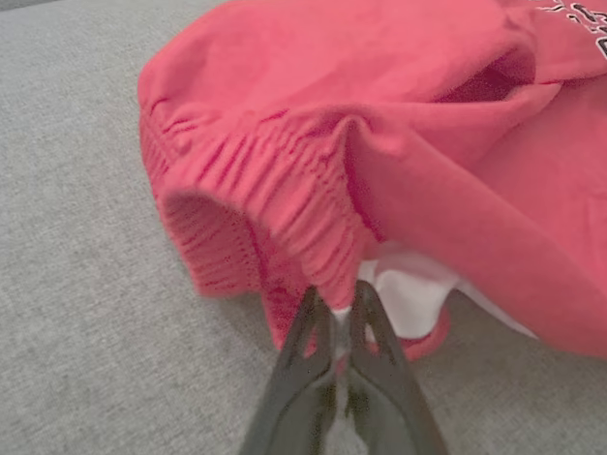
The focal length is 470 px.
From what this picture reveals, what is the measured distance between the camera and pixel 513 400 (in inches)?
5.30

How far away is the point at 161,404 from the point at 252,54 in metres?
0.113

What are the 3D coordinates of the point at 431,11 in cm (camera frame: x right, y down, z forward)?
(4.9, -8.2, 18.0)

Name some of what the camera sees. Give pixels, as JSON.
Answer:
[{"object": "elastic waistband", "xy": [262, 204]}]

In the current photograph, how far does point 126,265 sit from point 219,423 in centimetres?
6.0

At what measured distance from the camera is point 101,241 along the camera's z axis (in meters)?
0.159

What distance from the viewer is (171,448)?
11.9 centimetres

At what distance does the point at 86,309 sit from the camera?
14.2 cm

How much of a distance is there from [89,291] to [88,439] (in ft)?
0.147

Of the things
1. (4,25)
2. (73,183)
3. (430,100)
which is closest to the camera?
(430,100)

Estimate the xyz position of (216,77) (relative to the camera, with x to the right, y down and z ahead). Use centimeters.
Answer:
(-2.8, -4.9, 15.9)

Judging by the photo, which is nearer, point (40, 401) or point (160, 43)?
point (40, 401)

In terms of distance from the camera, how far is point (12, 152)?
186mm

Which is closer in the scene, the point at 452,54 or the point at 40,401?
the point at 40,401

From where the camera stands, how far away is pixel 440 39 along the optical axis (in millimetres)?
162

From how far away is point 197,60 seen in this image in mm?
162

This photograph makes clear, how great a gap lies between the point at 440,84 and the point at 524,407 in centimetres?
10.2

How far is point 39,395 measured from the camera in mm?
125
